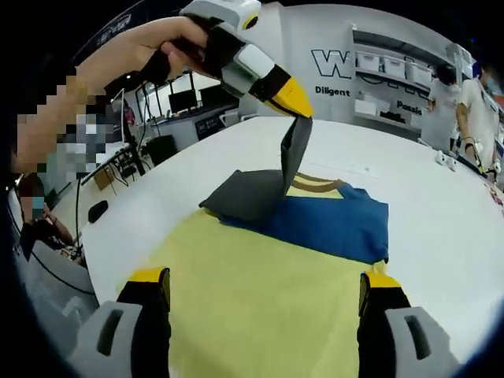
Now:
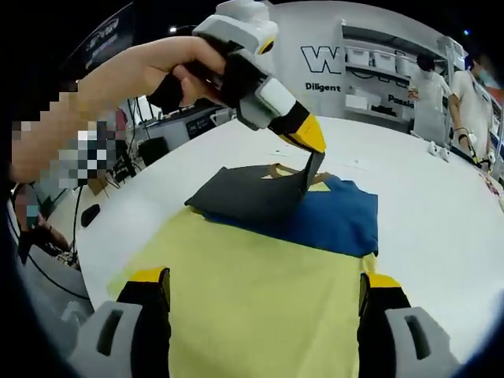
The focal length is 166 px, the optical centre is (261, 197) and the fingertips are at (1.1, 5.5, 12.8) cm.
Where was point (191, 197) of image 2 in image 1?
[206, 199]
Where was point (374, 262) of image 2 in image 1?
[384, 269]
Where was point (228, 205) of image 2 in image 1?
[243, 209]
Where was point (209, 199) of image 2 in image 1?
[223, 202]
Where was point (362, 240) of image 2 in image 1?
[373, 247]
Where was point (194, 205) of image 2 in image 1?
[210, 208]
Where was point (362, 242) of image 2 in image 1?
[373, 250]
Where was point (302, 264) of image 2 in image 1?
[314, 270]
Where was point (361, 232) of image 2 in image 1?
[372, 240]
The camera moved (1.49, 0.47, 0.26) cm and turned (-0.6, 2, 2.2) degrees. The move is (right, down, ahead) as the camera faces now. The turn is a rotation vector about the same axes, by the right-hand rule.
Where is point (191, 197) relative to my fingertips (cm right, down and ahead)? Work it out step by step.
Match in image 1: (206, 199)
Lens distortion: small
Corrected for the turn = (206, 199) rotated by (0.6, -2, -2.2) degrees = (200, 200)
Disparity in x = 200 - 191 = 9 px, too small to triangulate
Depth ≈ 32.3 cm
Right of the camera ≈ -14.5 cm
Down from the camera ≈ 0.0 cm
Offset = (right, down, depth) - fingertips = (-14.5, 0.0, 32.3) - (1.1, 5.5, 12.8) = (-15.6, -5.5, 19.5) cm
Is that point where the fingertips would close? no
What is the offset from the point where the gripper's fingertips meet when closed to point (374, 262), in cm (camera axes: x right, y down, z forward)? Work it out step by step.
Match in image 1: (384, 269)
Lens distortion: too large to triangulate
Depth ≈ 16.6 cm
Right of the camera ≈ 14.4 cm
Down from the camera ≈ 8.4 cm
Offset = (right, down, depth) - fingertips = (14.4, 8.4, 16.6) - (1.1, 5.5, 12.8) = (13.3, 2.9, 3.8) cm
Is that point where the fingertips would close? no
